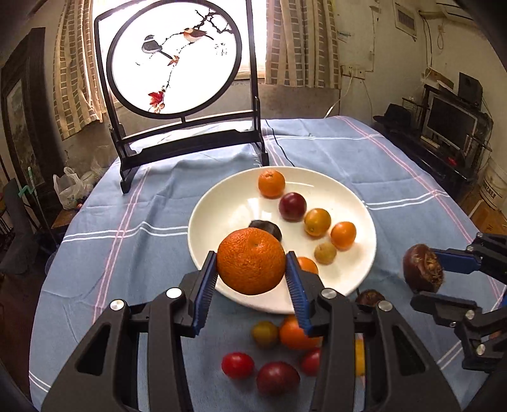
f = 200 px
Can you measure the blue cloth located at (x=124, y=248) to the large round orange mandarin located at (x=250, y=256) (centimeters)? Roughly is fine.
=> Approx. 26 centimeters.
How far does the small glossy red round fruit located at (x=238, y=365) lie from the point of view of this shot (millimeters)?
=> Approx. 132 millimeters.
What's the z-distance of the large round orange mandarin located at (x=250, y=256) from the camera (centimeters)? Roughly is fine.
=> Approx. 10 centimeters.
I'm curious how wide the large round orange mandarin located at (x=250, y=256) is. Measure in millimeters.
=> Approx. 40 millimeters.
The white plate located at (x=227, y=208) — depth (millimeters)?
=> Approx. 308 millimeters.
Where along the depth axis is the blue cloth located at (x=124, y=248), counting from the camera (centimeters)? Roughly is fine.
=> Approx. 26 centimeters.
